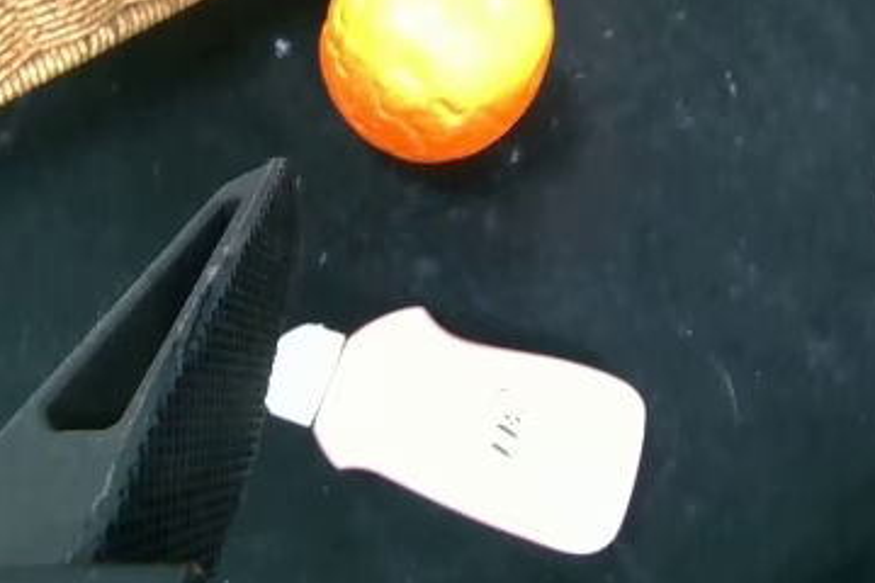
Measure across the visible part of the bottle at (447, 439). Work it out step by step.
True span ≈ 4.5 cm
Opposite edges: (427, 496), (482, 345)
Span in the image = √((482 - 427)² + (496 - 345)²) = 161 px
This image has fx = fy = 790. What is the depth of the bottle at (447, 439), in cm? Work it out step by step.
Distance from the camera = focal length · true span / span in the image = 790 · 4.5 / 161 = 22.1 cm
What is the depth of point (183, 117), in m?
0.26
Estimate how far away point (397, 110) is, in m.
0.23
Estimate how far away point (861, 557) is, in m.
0.27
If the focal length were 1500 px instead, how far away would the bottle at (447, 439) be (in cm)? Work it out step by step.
Distance from the camera = focal length · true span / span in the image = 1500 · 4.5 / 161 = 41.9 cm
